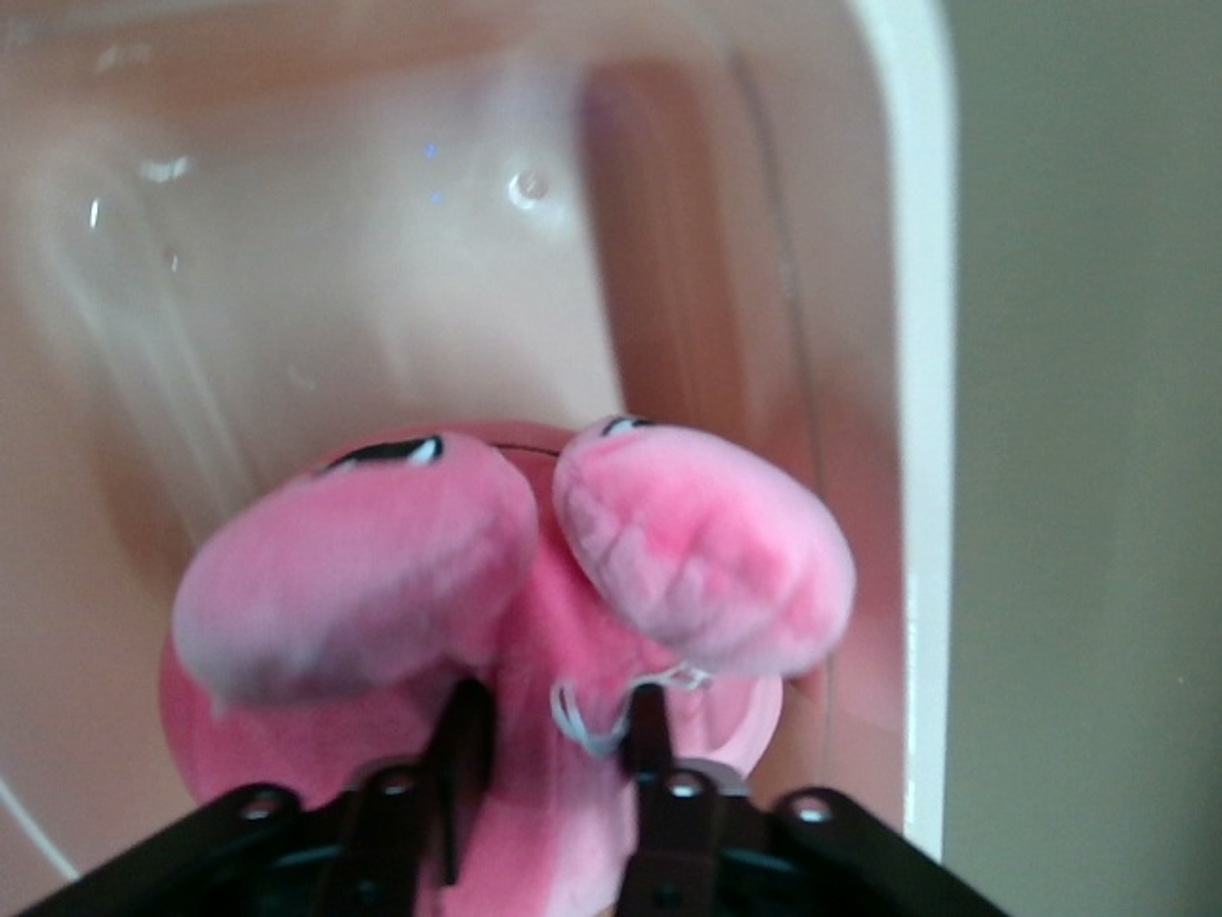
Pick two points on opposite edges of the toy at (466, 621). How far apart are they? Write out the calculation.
Actual span ≈ 12.9 cm
Endpoints: (241, 515), (757, 759)
Span in pixels = √((757 - 241)² + (759 - 515)²) = 571 px
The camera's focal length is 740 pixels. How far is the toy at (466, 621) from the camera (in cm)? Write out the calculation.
Depth = focal length · actual span / span in pixels = 740 · 12.9 / 571 = 16.7 cm
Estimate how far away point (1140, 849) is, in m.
0.482
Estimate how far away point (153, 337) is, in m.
0.234
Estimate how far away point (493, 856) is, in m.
0.147
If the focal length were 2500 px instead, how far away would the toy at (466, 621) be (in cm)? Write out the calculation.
Depth = focal length · actual span / span in pixels = 2500 · 12.9 / 571 = 56.5 cm
